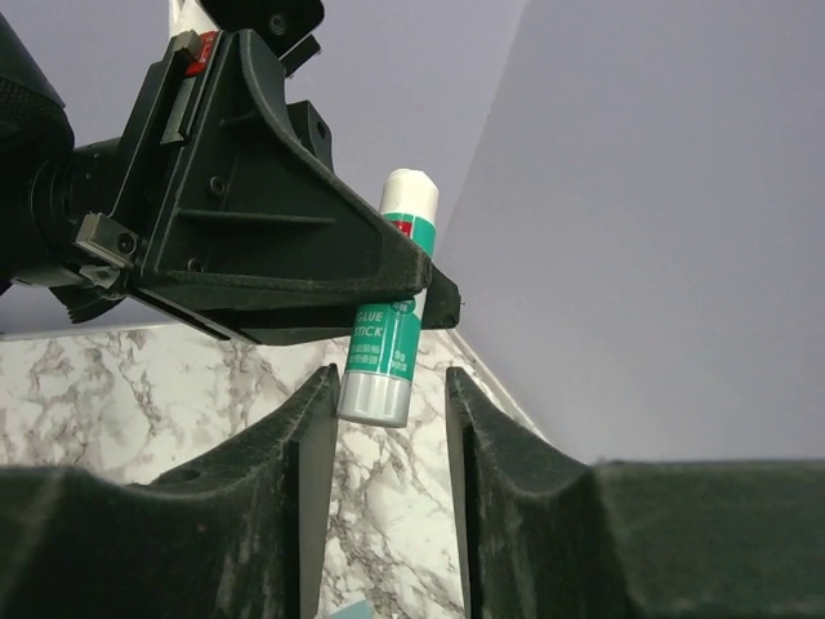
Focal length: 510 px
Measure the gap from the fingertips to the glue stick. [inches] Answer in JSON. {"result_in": 0.8}
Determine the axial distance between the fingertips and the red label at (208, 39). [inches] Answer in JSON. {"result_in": 4.3}
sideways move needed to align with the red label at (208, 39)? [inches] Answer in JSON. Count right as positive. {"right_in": -2.7}
